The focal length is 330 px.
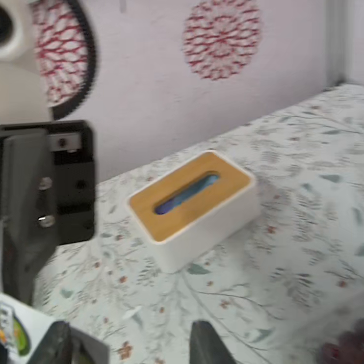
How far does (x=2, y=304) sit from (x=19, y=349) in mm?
14

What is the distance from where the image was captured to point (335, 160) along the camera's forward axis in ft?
1.928

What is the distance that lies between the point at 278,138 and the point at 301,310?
338 millimetres

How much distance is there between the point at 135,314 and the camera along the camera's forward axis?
1.477 feet

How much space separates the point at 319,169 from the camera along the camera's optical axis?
22.86 inches

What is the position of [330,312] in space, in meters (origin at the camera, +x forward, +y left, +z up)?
(0.409, -0.158, -0.133)

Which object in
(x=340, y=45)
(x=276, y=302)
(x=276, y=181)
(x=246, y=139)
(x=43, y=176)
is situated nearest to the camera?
(x=43, y=176)

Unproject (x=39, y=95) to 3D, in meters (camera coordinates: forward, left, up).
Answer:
(0.161, 0.076, 0.042)

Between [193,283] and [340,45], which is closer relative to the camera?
[193,283]

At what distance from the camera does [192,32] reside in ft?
2.186

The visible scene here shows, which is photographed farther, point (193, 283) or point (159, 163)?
point (159, 163)

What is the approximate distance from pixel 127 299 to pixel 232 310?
143 mm

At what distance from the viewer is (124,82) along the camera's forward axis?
673mm

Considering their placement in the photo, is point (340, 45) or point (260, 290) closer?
point (260, 290)

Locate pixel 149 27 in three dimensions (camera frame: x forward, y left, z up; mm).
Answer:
(631, 67, 287)

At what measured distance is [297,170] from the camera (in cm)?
59.2

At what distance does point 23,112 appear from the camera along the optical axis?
16.2 cm

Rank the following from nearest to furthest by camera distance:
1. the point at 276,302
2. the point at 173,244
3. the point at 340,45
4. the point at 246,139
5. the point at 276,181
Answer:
the point at 276,302
the point at 173,244
the point at 276,181
the point at 246,139
the point at 340,45

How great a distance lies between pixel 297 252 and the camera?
1.552ft

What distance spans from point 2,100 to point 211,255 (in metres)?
0.391

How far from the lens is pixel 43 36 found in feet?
1.878

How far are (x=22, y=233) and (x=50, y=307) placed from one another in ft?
1.361

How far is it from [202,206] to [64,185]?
1.068 ft
